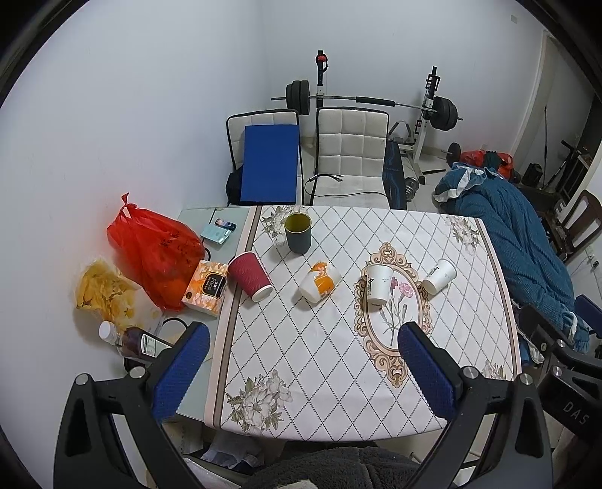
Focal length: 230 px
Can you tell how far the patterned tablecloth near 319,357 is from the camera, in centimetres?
49.7
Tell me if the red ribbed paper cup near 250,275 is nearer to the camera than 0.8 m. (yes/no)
yes
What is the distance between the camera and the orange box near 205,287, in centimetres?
55.4
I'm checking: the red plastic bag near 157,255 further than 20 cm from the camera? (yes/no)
yes
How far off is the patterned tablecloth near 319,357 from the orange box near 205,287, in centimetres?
33.2
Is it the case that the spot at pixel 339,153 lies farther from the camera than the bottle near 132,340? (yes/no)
yes
